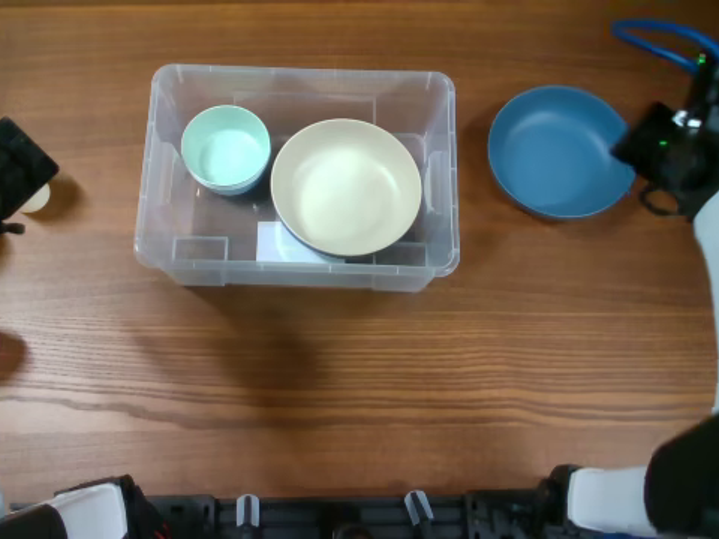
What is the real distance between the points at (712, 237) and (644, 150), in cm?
20.8
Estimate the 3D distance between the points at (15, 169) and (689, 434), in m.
0.566
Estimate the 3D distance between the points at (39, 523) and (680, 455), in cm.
42.5
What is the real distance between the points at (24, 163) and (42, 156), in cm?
1.7
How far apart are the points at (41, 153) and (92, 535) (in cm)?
34.5
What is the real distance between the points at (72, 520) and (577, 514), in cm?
46.3
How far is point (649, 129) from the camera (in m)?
0.687
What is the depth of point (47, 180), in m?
0.626
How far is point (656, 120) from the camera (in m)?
0.684
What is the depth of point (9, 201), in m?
0.601
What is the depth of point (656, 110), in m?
0.681
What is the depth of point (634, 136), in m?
0.692
